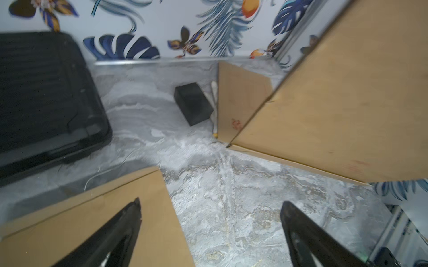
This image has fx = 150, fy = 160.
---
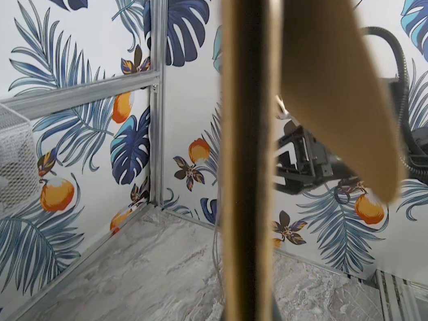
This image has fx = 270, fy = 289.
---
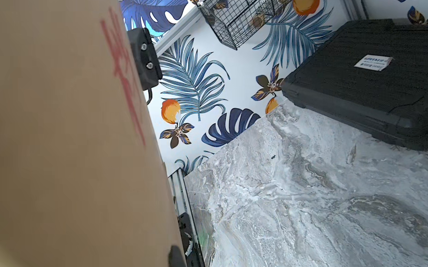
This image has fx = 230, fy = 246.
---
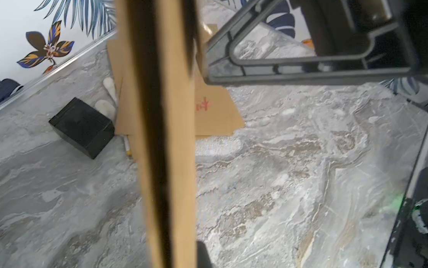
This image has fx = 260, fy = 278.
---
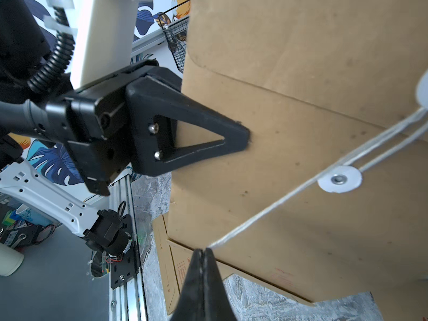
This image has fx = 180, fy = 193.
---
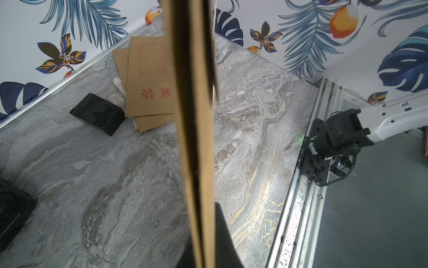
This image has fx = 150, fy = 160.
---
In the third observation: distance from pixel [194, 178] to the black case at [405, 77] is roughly fifty-nine centimetres
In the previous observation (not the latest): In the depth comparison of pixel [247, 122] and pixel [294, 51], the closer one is pixel [294, 51].
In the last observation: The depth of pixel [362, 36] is forty-six centimetres.
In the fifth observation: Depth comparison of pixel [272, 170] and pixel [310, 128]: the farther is pixel [272, 170].
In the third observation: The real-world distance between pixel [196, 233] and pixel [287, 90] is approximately forty-seven centimetres.
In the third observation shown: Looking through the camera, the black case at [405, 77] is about fifty-five centimetres away.
